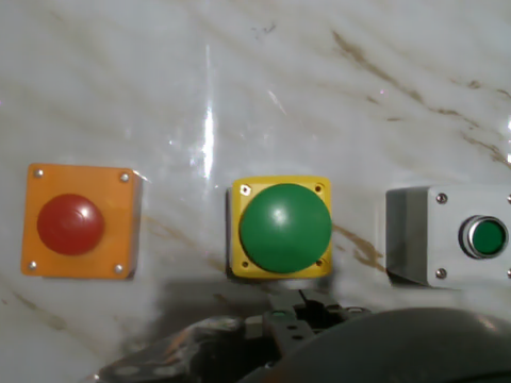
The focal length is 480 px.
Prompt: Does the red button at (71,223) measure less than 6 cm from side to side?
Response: Yep.

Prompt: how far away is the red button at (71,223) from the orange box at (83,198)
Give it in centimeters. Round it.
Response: About 2 cm.

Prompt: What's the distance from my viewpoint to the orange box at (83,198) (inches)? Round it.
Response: About 12 in.

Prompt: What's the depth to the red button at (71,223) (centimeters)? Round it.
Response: About 31 cm.

